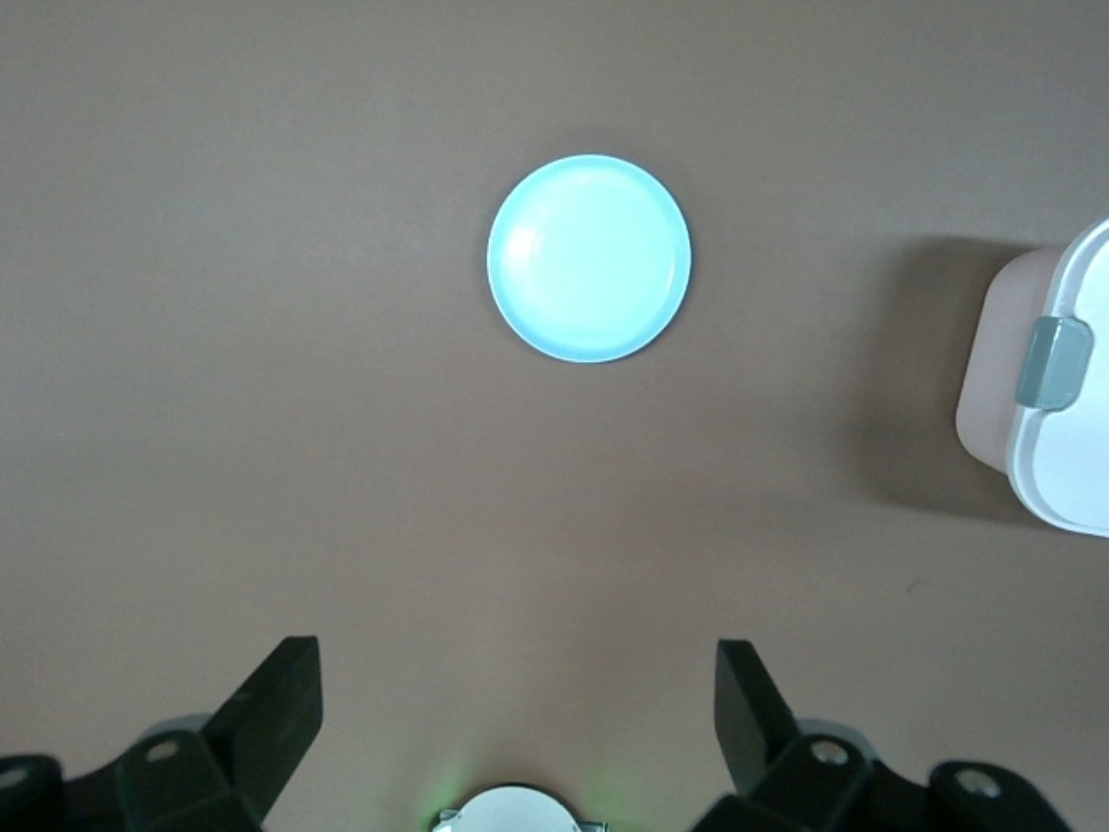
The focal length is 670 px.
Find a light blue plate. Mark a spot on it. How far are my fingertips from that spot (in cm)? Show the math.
Where the fingertips would meet: pixel (517, 677), depth ≈ 16.4 cm
Light blue plate: pixel (591, 259), depth ≈ 62.4 cm
Ahead = object depth − fingertip depth = 62.4 − 16.4 = 46.0 cm
Right of the fingertips ≈ 4.0 cm
Down from the fingertips ≈ -21.5 cm
Distance = √(ahead² + right² + down²) = √(46.0² + 4.0² + (-21.5)²) = 50.9 cm
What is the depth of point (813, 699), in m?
0.694
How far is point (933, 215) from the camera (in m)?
0.602
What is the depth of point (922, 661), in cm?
67.9
